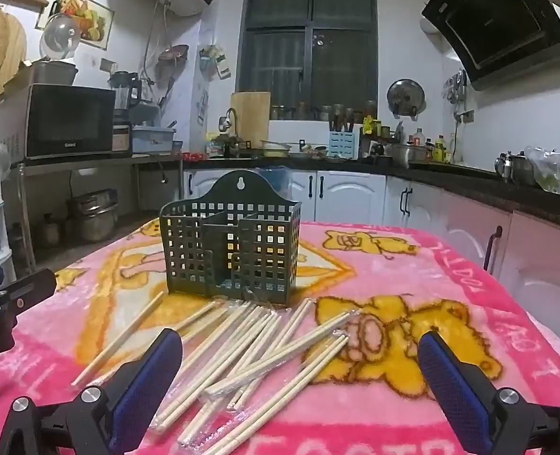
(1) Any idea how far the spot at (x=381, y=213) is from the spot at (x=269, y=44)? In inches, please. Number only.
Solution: 70.3
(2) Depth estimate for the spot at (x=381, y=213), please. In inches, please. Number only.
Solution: 65.1
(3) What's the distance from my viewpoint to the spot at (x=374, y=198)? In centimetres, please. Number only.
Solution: 164.5
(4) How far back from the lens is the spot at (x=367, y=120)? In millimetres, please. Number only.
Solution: 1986
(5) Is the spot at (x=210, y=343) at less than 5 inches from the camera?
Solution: nope
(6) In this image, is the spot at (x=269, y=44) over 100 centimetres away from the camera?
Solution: yep
